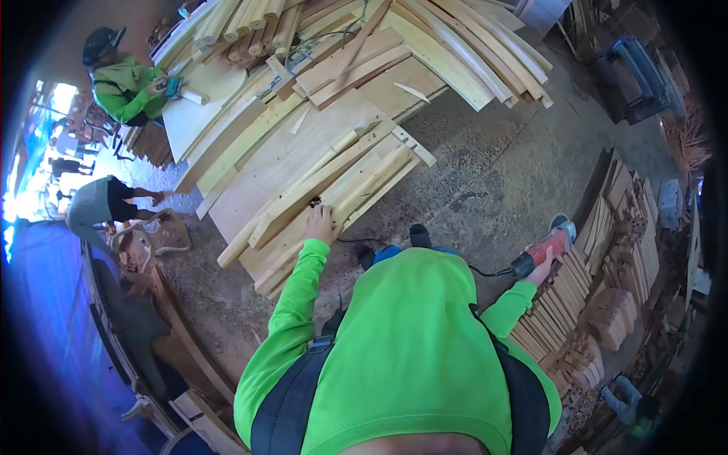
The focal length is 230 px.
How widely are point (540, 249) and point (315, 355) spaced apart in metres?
0.549

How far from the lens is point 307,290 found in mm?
502

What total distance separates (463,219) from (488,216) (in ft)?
0.594

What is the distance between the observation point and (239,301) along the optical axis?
1613mm

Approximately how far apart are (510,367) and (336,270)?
1.364 meters

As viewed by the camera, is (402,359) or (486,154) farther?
(486,154)

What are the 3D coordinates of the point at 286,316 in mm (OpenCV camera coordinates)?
(-149, 190, 412)

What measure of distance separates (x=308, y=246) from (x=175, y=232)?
2.002 m

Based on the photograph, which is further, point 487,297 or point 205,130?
point 487,297

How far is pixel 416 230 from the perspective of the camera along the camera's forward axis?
4.613 ft

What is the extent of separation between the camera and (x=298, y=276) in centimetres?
52.4

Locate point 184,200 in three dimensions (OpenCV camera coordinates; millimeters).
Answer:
(-1659, -177, 1703)

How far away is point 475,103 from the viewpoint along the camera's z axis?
0.677 metres

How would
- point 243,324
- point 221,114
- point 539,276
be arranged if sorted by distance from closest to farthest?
point 539,276 → point 221,114 → point 243,324

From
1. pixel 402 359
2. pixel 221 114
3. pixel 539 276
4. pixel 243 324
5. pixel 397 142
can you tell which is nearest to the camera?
pixel 402 359

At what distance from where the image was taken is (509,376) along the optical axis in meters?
0.178

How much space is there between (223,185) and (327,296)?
103.1 centimetres

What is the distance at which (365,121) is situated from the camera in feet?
2.236

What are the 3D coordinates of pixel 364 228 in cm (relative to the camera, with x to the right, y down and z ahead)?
(1.6, 5.4, 153.1)

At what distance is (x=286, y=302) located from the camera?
45.9cm

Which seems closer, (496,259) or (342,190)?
(342,190)

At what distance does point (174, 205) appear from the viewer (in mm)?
1719

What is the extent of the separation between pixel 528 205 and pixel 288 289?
61.45 inches
